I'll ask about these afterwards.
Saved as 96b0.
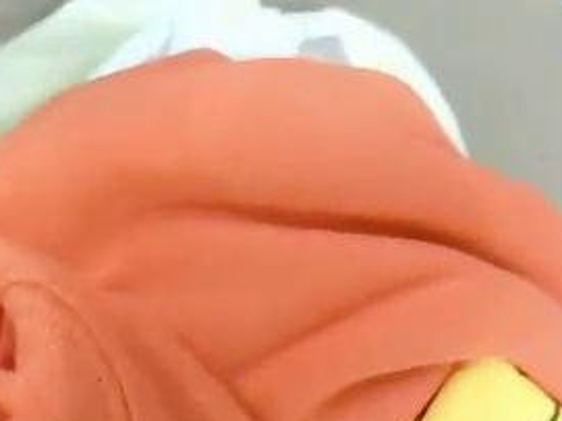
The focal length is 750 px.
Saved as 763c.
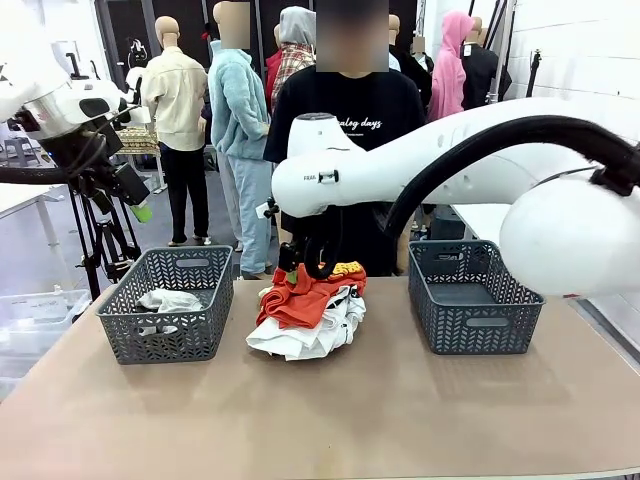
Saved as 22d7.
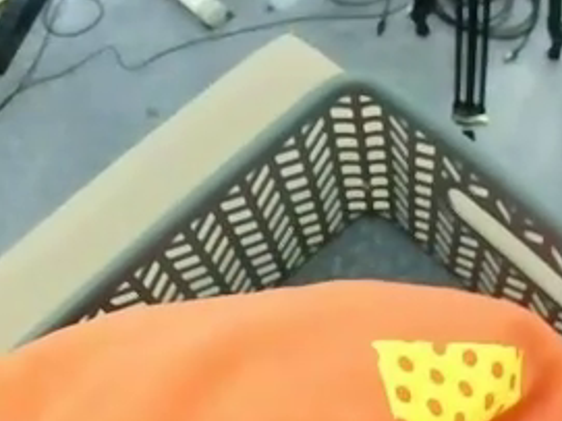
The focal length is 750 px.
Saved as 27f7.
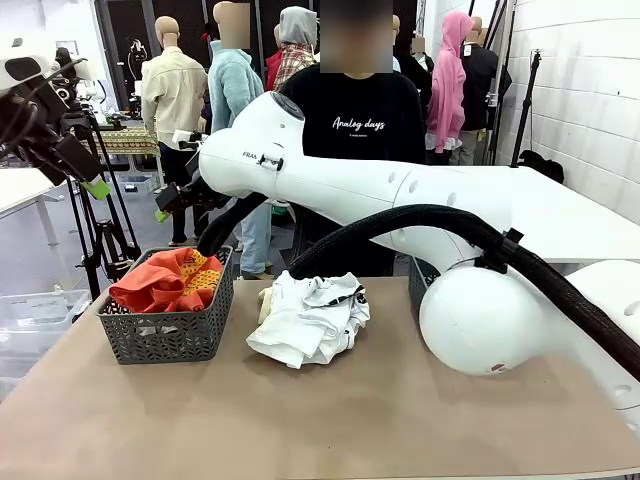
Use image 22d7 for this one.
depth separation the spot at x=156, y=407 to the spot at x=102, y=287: 10 cm.
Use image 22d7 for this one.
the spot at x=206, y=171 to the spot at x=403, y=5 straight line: 131 cm.
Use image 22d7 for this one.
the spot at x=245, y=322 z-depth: 26 cm.
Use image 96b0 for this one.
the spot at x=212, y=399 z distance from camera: 14 cm.
